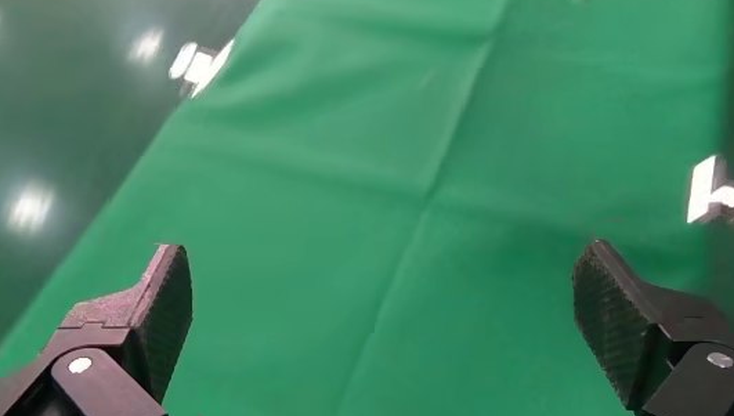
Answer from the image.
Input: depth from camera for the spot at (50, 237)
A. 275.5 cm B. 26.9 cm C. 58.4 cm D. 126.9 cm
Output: C
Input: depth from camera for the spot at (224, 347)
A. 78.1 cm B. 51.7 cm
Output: B
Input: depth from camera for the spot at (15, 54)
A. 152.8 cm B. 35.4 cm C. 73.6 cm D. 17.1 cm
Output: C
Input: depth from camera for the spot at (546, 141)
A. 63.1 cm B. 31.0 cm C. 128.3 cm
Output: A
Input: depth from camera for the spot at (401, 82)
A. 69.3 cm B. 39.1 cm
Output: A
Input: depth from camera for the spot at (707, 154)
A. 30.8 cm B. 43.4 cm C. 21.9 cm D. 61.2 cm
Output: D
